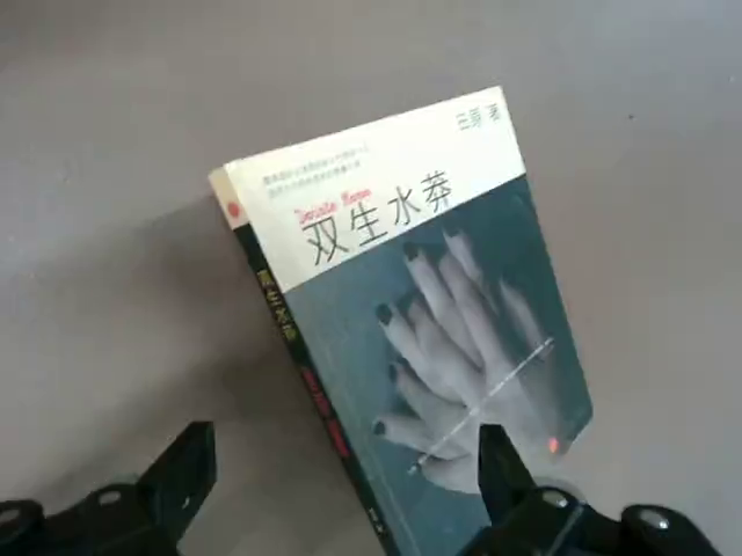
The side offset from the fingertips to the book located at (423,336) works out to three centimetres to the right.
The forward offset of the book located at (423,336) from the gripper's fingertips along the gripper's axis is five centimetres.
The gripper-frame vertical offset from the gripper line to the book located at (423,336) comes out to two centimetres up.
